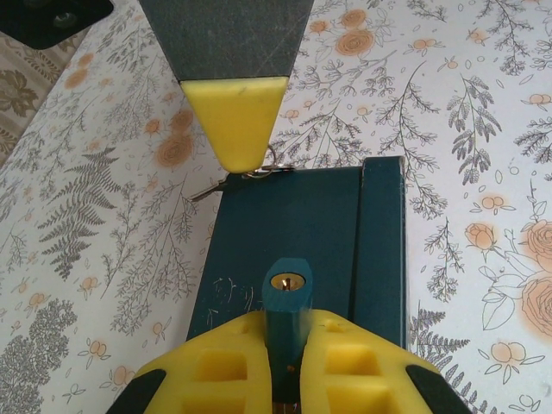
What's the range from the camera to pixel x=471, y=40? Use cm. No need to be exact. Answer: 31 centimeters
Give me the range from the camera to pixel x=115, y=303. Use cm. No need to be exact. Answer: 29 centimeters
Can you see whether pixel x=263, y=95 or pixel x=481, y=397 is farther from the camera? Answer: Pixel x=481, y=397
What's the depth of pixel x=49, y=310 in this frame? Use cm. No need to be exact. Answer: 31 centimeters
